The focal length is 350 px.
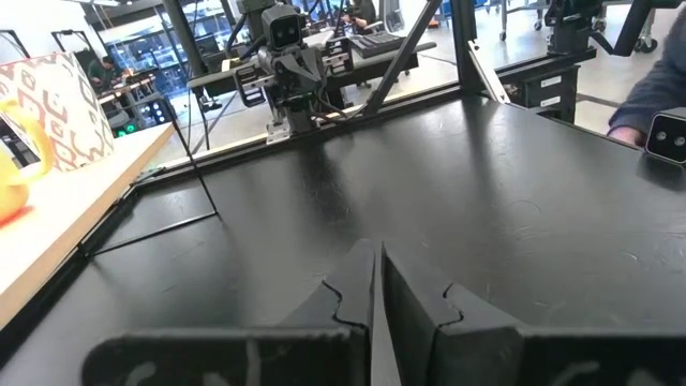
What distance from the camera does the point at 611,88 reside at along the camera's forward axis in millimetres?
2673

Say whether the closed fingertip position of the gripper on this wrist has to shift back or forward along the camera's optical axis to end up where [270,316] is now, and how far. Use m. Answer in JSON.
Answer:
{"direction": "forward", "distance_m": 0.193}

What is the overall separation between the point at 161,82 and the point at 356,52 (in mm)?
3925

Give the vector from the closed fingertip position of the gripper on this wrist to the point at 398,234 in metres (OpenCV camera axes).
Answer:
(0.044, 0.020, 0.249)

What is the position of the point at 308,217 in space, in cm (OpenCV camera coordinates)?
(-4.8, 2.6, 44.3)

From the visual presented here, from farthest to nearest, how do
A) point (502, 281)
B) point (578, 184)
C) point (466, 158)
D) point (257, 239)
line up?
point (466, 158), point (257, 239), point (578, 184), point (502, 281)

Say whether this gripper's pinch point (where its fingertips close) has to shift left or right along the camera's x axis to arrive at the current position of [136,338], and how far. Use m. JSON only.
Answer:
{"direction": "left", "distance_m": 0.031}

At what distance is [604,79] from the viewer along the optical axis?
2.850 meters

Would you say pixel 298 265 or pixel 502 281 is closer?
pixel 502 281

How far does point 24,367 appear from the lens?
33.3cm

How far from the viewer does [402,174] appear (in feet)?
1.573

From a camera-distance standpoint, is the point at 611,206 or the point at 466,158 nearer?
the point at 611,206

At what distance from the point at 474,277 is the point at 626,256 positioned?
4.32 inches

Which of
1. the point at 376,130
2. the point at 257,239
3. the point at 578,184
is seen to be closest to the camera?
the point at 578,184

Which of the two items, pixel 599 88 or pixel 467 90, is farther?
pixel 599 88

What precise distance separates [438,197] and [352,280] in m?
0.344

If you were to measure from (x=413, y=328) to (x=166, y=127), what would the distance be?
1.544ft

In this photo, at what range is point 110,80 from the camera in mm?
4280

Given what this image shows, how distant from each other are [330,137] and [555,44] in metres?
0.542

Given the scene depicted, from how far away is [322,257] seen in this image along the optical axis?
0.360m

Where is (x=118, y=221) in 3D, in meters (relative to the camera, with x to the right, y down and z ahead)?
(-0.400, 0.043, 0.605)

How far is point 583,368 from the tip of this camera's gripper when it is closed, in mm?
75

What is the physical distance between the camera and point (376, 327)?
0.854ft

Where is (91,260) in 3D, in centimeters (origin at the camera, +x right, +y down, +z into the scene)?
(-36.9, 9.2, 49.8)

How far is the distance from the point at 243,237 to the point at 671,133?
1.553 ft

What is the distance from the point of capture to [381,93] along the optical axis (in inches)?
28.61

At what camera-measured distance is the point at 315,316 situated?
0.198 feet
